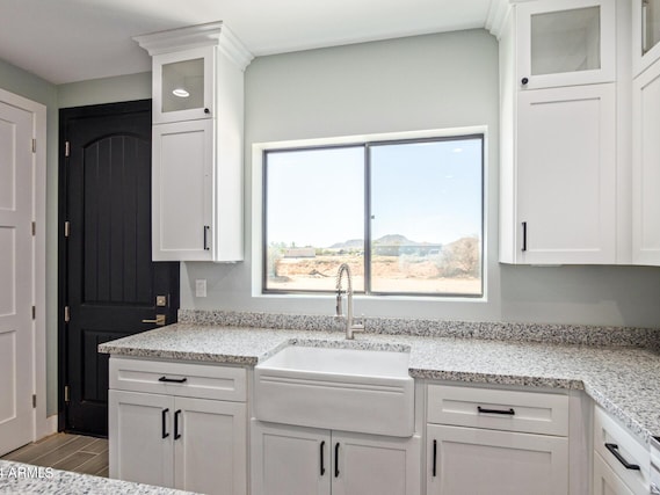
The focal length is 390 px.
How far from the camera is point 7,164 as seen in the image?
2687mm

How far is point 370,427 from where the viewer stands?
5.41ft

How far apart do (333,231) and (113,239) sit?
1.57m

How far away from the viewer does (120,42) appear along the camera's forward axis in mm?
2404

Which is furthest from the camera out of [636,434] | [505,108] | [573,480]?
[505,108]

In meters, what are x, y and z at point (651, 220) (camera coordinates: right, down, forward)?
(1.32, -0.11, 1.58)

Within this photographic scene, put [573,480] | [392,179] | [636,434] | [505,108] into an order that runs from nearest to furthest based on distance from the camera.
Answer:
[636,434], [573,480], [505,108], [392,179]

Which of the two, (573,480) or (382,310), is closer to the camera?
(573,480)

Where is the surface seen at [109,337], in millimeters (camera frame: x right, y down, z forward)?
(-1554, 640, 2842)

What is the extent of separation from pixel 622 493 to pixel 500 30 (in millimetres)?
2094

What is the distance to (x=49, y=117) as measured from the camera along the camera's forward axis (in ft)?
9.74

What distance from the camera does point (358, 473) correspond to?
65.6 inches

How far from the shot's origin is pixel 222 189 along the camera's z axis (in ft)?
7.67

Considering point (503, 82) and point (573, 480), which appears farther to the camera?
point (503, 82)

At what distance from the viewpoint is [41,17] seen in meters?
2.16

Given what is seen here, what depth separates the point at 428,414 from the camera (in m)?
1.62

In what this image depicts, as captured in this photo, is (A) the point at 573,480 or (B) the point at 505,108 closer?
(A) the point at 573,480

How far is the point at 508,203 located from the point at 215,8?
1.79 m

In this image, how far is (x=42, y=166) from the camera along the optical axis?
2.89m

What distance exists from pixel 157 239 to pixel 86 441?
1653 mm

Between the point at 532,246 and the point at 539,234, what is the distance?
6cm

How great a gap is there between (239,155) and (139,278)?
111 cm

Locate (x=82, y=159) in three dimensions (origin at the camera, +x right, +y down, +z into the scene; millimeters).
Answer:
(-1787, -638, 2921)
